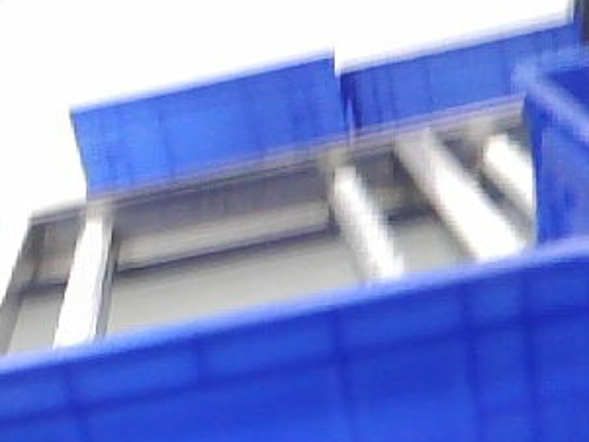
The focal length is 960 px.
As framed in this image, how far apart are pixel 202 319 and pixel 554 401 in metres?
0.188

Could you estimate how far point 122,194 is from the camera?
3.810 ft

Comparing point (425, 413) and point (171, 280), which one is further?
point (171, 280)

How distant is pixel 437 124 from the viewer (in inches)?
47.81

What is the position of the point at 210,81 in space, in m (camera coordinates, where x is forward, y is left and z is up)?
(1.527, 0.133, 0.219)

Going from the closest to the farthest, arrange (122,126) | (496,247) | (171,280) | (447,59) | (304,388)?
(304,388) < (496,247) < (171,280) < (122,126) < (447,59)

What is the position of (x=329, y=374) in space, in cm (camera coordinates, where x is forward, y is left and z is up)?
(49.3, -1.8, -7.8)

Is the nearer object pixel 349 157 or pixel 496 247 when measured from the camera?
pixel 496 247

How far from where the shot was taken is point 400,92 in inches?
74.61

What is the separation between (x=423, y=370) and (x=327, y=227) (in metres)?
0.670

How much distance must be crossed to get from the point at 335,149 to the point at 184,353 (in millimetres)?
725

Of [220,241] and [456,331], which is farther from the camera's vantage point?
[220,241]

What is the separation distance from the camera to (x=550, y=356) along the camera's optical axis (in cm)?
50.7

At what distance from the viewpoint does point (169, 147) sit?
60.28 inches

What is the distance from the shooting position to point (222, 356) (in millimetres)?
482

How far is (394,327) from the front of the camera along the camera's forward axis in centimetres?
48.9

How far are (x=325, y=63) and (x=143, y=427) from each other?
1114mm

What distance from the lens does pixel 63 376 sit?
47.6 cm

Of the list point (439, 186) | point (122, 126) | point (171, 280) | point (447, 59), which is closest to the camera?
point (439, 186)

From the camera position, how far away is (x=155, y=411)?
0.489m

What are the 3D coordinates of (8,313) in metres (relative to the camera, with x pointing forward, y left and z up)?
(0.958, 0.292, -0.094)

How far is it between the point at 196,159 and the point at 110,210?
1.309 feet

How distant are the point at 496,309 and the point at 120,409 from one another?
0.196 metres
